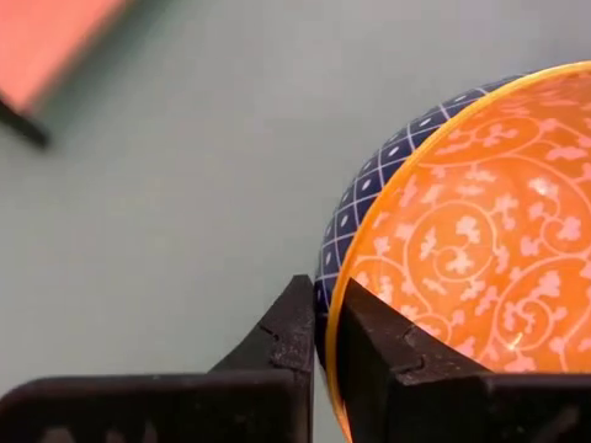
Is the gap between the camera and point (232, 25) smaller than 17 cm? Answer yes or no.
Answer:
no
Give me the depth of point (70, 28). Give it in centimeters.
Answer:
Point (70, 28) sits about 19.6 cm away.
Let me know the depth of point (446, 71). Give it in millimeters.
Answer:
Looks like 303 mm.
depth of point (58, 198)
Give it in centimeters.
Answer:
It's roughly 21.9 cm from the lens.
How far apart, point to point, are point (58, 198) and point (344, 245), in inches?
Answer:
Just about 7.6 in.
